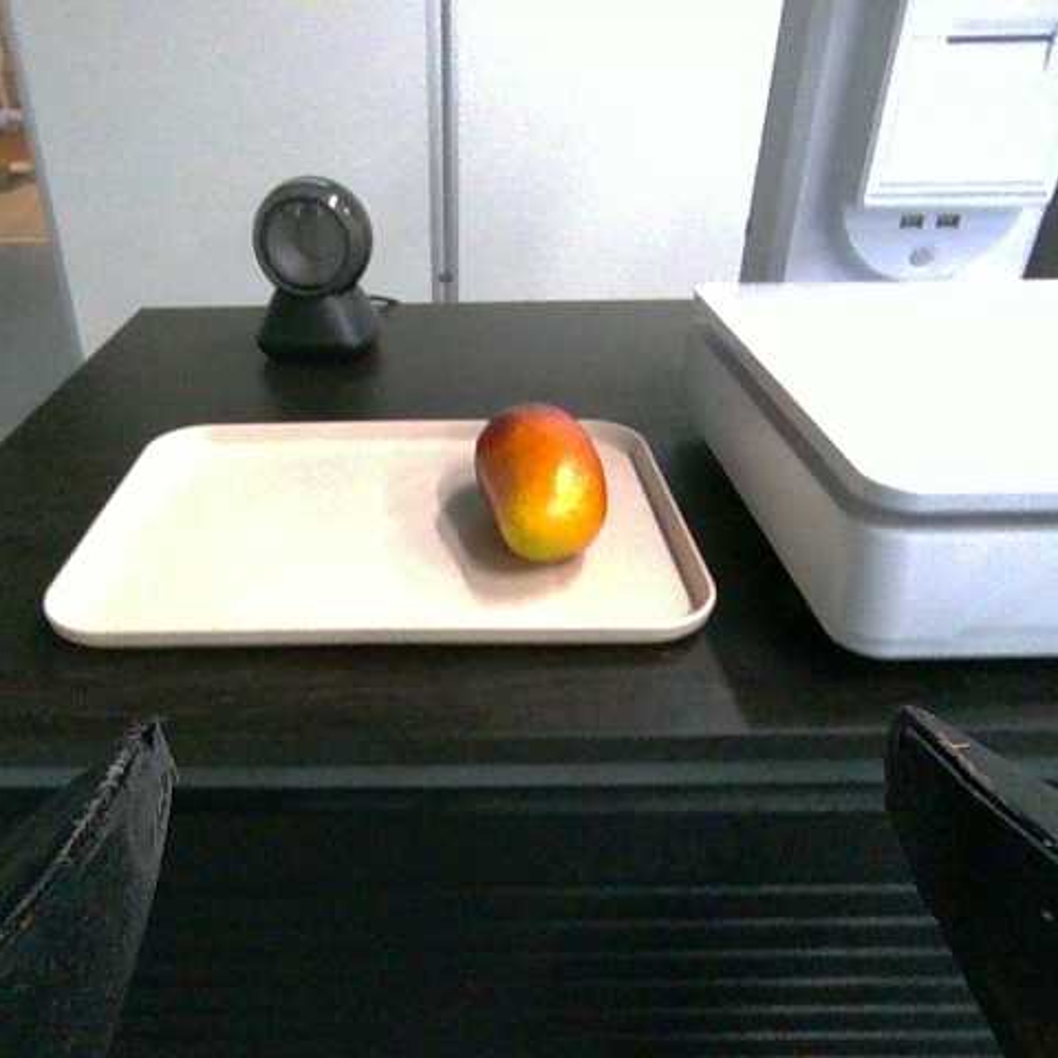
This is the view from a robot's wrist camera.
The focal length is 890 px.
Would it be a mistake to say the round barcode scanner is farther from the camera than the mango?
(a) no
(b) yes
(a) no
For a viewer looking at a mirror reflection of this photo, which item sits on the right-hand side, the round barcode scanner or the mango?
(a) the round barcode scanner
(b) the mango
(a) the round barcode scanner
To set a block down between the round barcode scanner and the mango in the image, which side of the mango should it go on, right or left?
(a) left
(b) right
(a) left
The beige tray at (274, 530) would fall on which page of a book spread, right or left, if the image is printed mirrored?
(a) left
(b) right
(b) right
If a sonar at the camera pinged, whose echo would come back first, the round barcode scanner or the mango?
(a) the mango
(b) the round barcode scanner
(a) the mango
